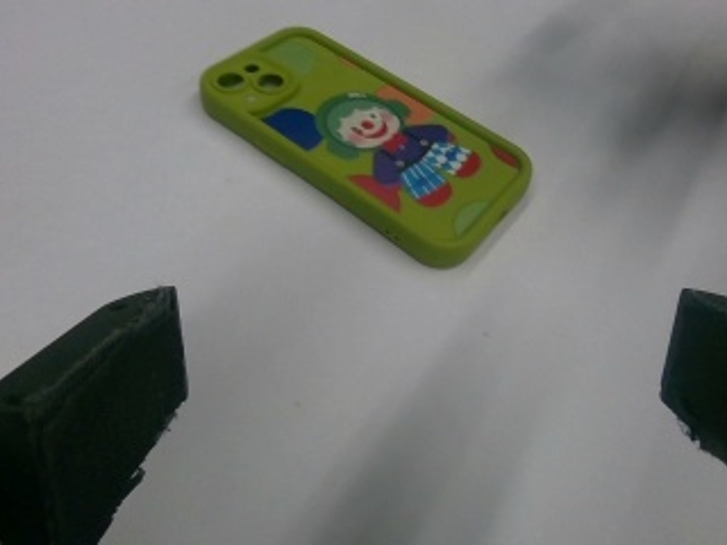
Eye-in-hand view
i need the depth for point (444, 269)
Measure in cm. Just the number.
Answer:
19.4
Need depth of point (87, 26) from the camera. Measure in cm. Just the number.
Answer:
26.1
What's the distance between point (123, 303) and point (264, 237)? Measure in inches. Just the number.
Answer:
4.5
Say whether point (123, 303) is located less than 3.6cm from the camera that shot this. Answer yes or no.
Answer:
No.
